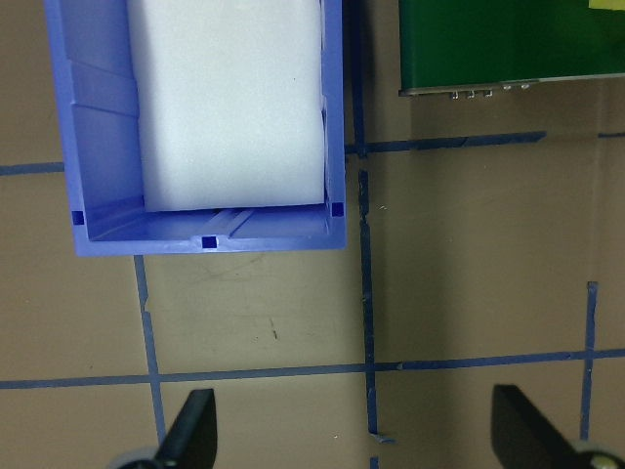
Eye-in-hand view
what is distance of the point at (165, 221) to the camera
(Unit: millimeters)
406 mm
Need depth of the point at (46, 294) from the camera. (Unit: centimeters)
48.1 cm
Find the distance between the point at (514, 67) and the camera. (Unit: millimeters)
361 mm
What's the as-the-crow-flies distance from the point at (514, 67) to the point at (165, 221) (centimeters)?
32.1 cm
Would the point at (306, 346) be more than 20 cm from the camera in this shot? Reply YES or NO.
YES
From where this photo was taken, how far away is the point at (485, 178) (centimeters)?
44.4 cm
